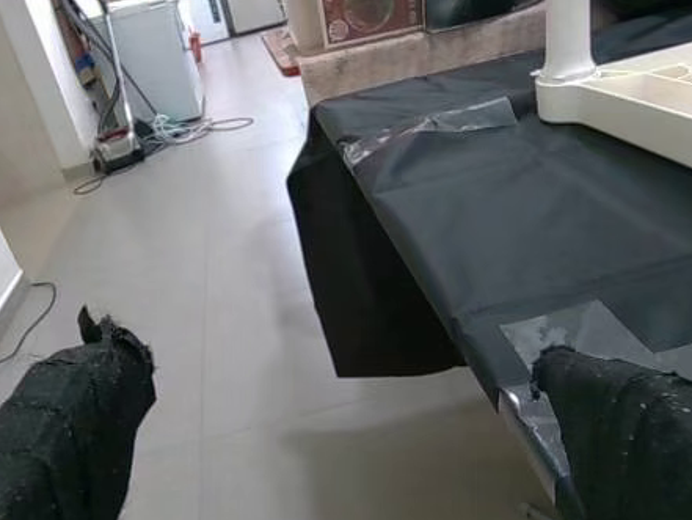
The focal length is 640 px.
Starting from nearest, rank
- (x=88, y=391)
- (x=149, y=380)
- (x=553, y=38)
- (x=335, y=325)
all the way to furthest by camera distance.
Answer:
(x=88, y=391)
(x=149, y=380)
(x=553, y=38)
(x=335, y=325)

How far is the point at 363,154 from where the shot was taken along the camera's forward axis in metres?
0.666

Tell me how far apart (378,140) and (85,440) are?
0.631 meters

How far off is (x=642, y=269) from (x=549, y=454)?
6.17 inches

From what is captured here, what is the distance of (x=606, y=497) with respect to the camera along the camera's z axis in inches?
3.44

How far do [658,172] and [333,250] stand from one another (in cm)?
57.5

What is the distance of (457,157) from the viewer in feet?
1.965

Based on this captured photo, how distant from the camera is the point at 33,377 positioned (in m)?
0.082

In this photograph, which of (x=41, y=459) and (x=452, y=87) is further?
(x=452, y=87)

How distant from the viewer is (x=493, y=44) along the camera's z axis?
123.3 centimetres

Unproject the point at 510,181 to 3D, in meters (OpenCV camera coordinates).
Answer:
(0.132, -0.063, 0.529)

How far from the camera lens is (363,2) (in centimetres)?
120.5

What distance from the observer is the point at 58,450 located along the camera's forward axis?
70 millimetres

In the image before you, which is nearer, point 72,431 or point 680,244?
point 72,431

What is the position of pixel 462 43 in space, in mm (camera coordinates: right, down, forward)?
(216, -405, 1224)

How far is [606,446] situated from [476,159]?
517 millimetres

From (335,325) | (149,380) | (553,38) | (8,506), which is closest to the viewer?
(8,506)

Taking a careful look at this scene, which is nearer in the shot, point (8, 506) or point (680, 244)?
point (8, 506)

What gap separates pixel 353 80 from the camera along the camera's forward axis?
4.019 ft

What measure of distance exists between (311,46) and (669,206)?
0.943m

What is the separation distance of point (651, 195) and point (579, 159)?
0.091m

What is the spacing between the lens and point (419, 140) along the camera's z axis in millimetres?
665

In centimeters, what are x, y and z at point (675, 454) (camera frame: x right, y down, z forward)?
(3.7, 2.2, 7.4)
